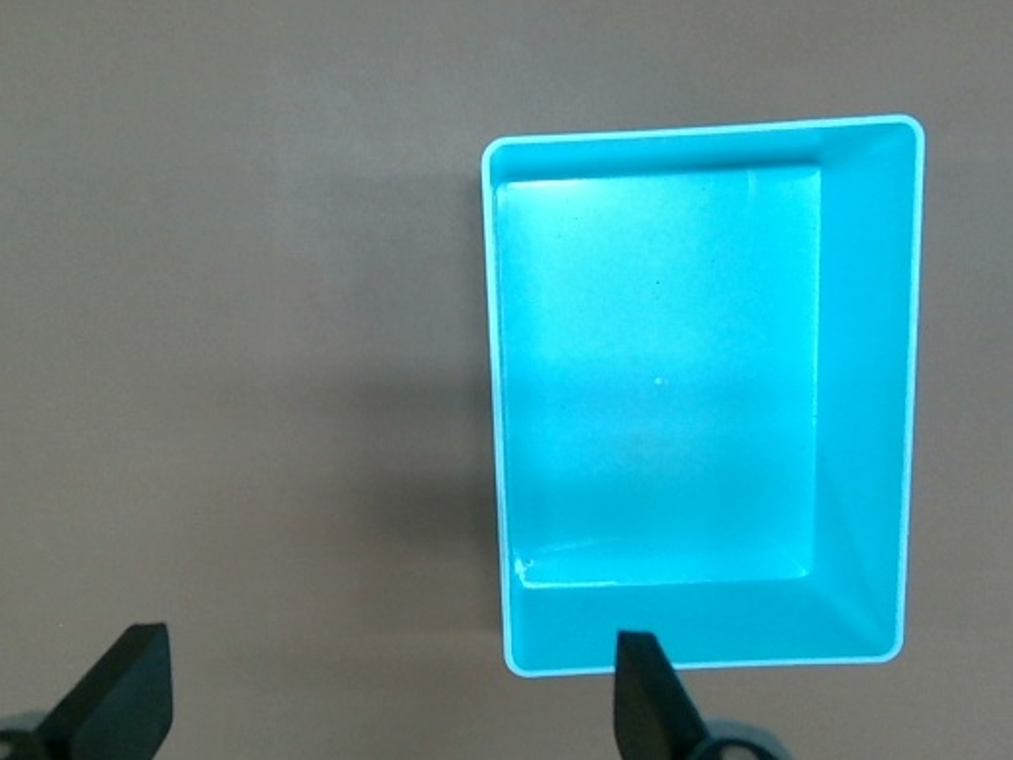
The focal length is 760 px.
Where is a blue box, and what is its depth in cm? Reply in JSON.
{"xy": [704, 290], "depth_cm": 52.1}
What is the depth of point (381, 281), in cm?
52.6
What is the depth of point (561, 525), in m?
0.549
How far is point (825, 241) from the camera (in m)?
0.506
